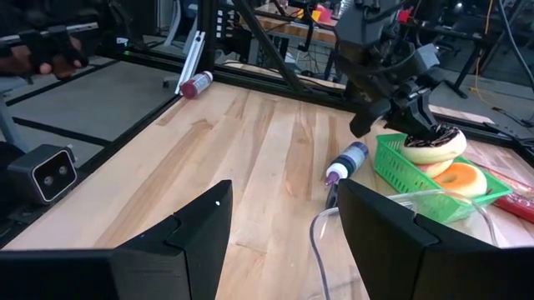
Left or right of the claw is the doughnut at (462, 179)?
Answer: right
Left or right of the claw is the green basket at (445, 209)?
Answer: right
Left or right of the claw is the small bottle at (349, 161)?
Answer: right
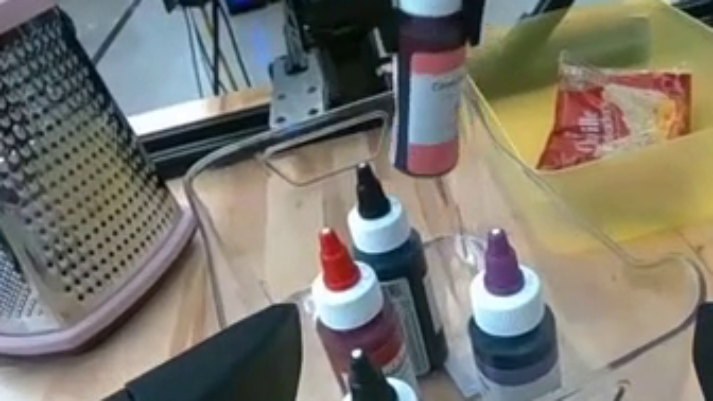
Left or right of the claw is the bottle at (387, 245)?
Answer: left
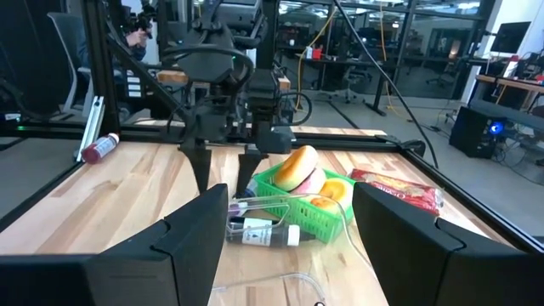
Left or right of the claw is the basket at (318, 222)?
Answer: right
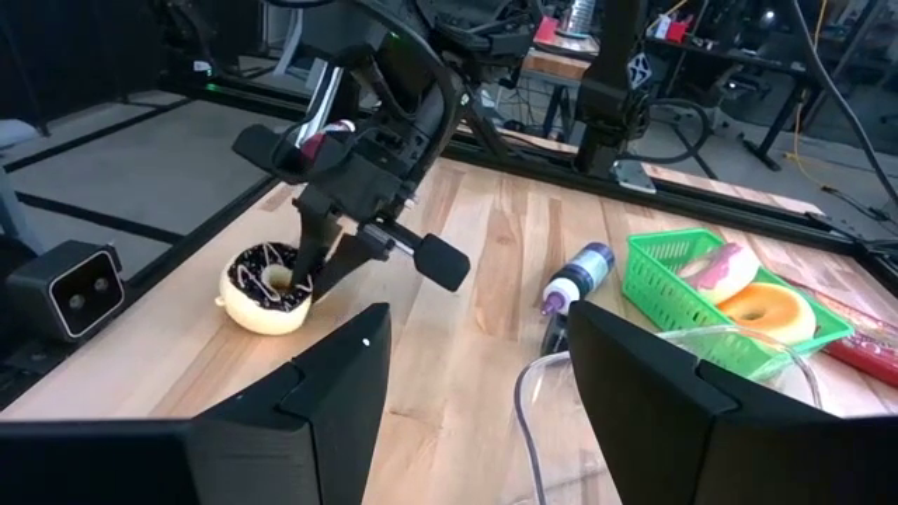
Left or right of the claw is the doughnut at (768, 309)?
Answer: right
